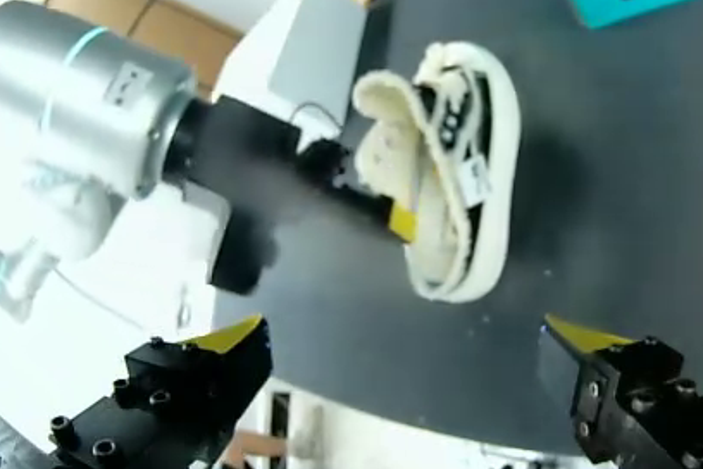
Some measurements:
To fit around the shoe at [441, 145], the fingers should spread 13.8 cm.
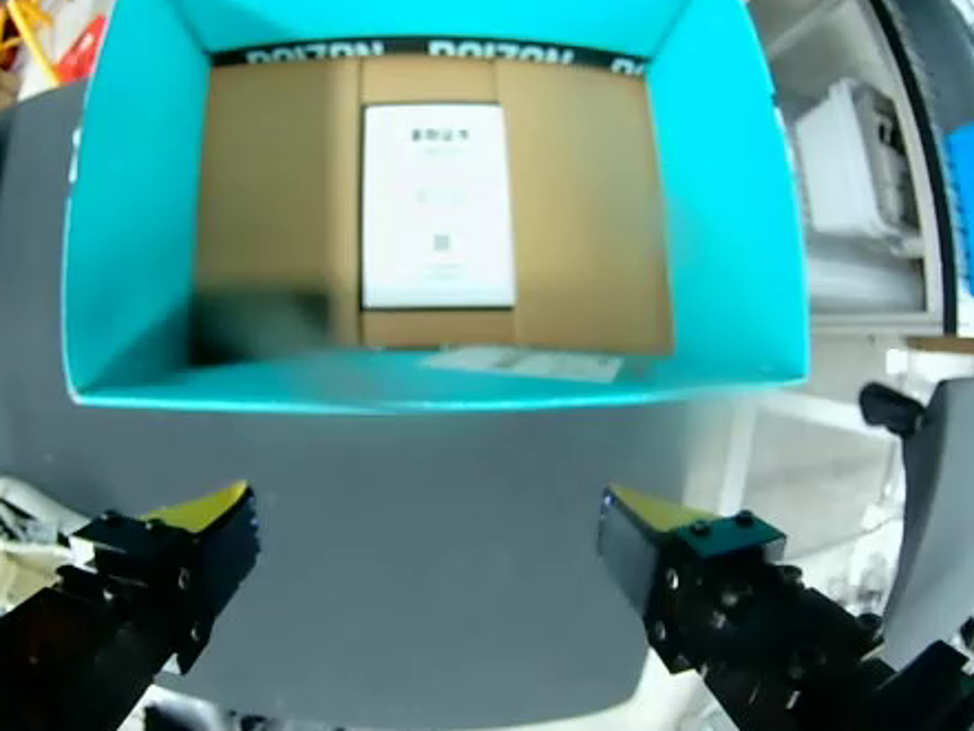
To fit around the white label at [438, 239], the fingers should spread 11.1 cm.
